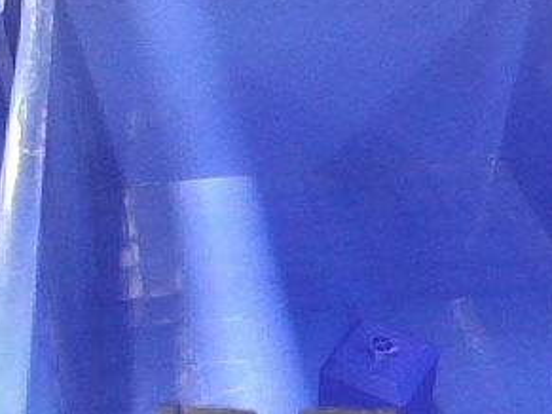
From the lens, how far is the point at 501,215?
2.159 ft

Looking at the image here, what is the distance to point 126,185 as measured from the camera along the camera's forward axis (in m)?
0.677

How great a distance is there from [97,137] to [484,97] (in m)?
0.276

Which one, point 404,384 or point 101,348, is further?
point 101,348

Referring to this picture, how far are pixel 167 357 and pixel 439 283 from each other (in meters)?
0.182

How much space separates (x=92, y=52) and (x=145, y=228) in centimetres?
12.3

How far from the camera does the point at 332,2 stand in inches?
24.65

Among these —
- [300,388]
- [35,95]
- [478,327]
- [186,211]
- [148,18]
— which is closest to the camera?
[35,95]

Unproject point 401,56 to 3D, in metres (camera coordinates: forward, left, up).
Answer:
(0.656, -0.086, 0.104)

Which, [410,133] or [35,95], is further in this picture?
[410,133]

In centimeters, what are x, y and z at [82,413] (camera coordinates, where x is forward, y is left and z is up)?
(43.1, 9.0, -9.6)

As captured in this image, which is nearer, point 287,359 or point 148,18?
point 287,359

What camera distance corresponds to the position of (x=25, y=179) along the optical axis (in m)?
0.402

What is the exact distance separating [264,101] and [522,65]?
17.9cm

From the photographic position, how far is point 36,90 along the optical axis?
1.541 feet

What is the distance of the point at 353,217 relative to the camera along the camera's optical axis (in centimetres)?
65.9

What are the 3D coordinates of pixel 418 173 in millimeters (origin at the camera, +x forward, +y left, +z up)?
(699, -105, 24)

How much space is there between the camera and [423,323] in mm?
570

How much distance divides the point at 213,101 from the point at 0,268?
320 millimetres

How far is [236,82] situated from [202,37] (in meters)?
0.041

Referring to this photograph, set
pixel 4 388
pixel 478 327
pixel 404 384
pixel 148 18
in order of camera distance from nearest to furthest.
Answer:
pixel 4 388, pixel 404 384, pixel 478 327, pixel 148 18

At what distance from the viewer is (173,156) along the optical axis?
672mm

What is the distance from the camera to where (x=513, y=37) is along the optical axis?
2.153 ft
